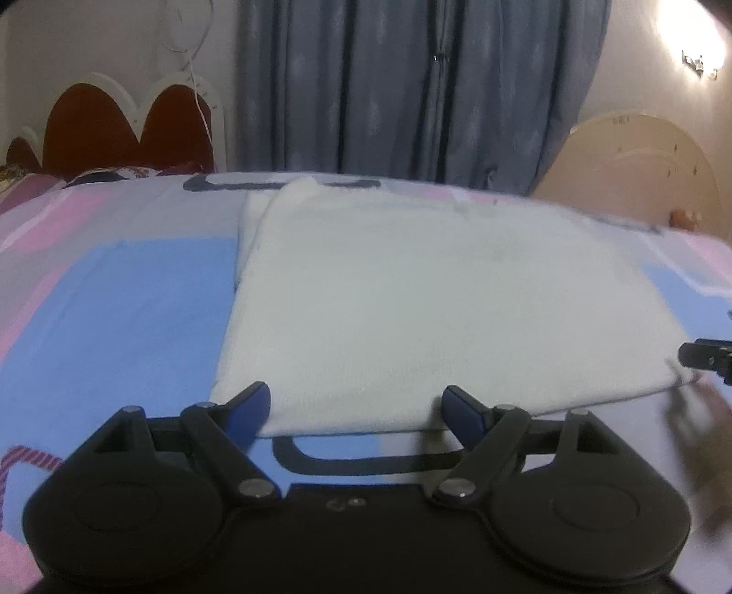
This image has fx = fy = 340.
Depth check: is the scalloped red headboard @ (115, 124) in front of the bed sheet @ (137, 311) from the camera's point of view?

No

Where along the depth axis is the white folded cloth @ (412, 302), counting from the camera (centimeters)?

Approx. 18.8 cm

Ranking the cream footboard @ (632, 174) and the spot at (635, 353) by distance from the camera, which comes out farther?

The cream footboard @ (632, 174)

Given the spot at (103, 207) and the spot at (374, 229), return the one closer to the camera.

The spot at (374, 229)

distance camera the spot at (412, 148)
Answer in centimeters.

Approx. 113.9 cm

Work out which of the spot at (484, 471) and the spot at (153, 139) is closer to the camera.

The spot at (484, 471)

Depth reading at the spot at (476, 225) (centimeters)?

Approx. 27.7 cm

